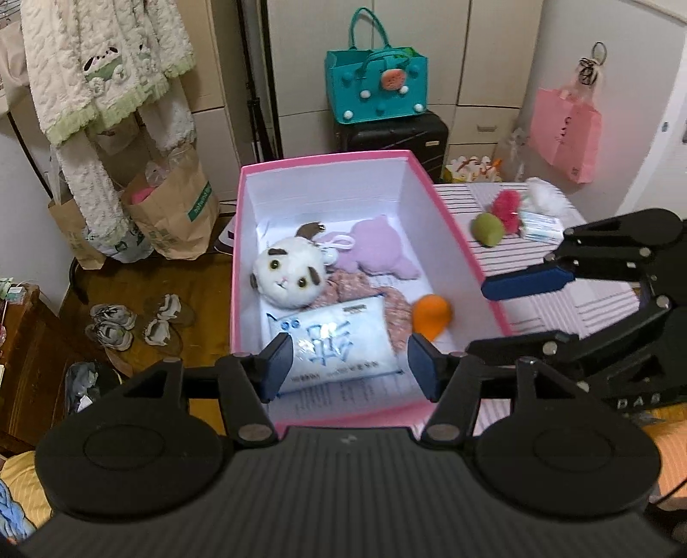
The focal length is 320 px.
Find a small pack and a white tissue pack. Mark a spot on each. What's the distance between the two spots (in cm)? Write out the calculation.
Small pack: at (541, 227), depth ≈ 41.8 cm
White tissue pack: at (337, 343), depth ≈ 29.5 cm
Gap across the image ≈ 32.9 cm
Depth gap = 41.8 - 29.5 = 12.3 cm
Total distance = √(gap across the image² + depth gap²) = √(32.9² + 12.3²) = 35.1 cm
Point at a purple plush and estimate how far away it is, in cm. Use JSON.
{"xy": [380, 251], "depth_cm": 36.7}
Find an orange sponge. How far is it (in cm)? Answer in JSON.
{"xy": [431, 315], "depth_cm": 31.2}
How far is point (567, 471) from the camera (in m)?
0.037
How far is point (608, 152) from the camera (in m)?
0.727
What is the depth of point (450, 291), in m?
0.315
